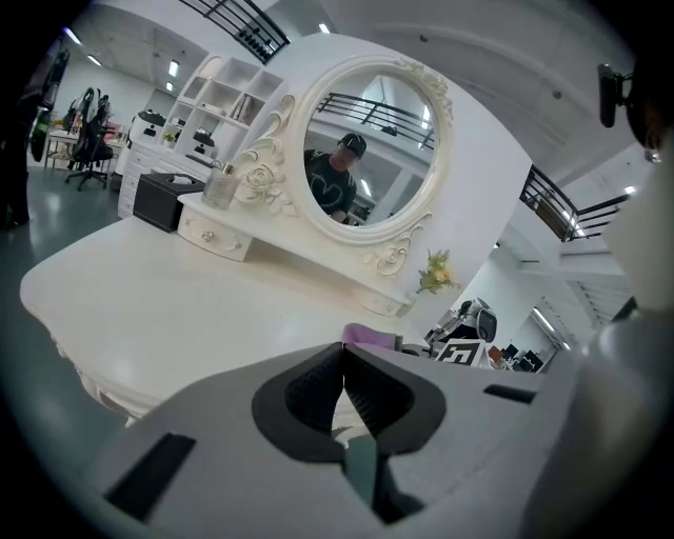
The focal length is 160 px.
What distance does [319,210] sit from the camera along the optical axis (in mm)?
436

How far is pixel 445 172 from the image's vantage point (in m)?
0.490

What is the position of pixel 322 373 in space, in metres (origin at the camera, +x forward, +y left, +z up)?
(0.078, 0.009, -0.059)

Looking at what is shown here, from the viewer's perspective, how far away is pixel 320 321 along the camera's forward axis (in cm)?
34.1

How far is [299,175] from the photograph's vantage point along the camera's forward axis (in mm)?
378

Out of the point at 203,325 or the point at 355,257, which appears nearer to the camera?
the point at 203,325

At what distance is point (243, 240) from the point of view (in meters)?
0.318

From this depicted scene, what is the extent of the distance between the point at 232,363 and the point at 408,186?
344.2 cm

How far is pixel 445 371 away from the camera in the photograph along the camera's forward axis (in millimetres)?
62

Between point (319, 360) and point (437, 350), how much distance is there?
8.56 inches

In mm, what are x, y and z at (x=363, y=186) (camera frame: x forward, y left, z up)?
(3040, -496, 1634)

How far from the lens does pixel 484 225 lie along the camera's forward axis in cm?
64.8

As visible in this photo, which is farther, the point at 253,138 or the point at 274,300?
the point at 253,138

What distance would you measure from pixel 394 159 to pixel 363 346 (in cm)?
355.4

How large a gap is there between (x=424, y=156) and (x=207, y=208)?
359.2 centimetres

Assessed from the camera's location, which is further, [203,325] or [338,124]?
[338,124]

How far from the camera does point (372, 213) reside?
314.5 cm
